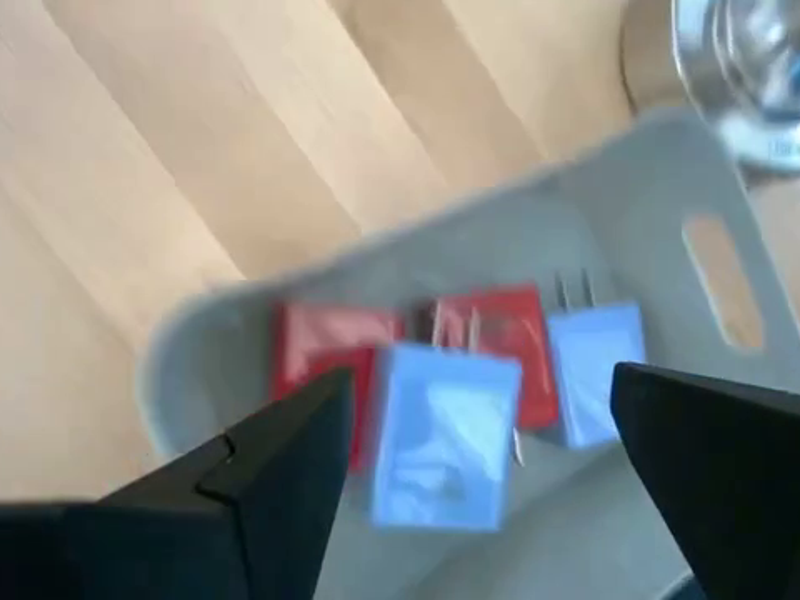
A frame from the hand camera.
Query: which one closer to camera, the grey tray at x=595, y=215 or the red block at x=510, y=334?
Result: red block
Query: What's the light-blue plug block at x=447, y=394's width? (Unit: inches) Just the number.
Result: 1.7
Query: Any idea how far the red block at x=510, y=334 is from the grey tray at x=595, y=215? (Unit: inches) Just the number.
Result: 3.3
